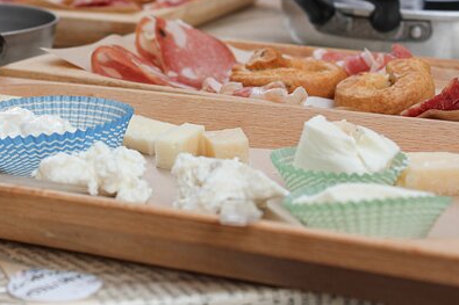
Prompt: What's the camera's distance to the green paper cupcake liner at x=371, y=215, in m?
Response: 0.684 m

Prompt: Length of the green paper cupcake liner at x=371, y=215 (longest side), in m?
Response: 0.067 m

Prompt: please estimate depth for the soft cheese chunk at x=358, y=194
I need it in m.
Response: 0.689 m

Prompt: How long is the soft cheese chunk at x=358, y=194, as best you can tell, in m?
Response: 0.060 m

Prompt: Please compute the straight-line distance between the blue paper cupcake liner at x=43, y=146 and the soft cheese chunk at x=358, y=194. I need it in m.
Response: 0.165 m

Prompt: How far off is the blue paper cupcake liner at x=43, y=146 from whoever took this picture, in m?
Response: 0.774 m

